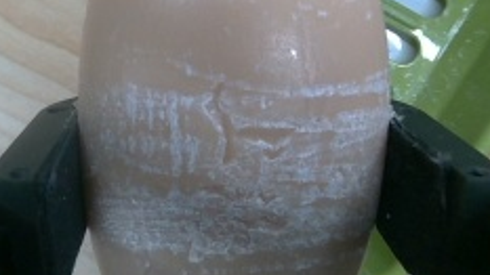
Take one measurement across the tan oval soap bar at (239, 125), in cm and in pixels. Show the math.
Physical span ≈ 5.4 cm
Edges: (80, 125), (385, 125)
Span in pixels = 385 − 80 = 305 px
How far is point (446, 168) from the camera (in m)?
0.071
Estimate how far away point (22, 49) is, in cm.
16.4
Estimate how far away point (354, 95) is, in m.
0.073
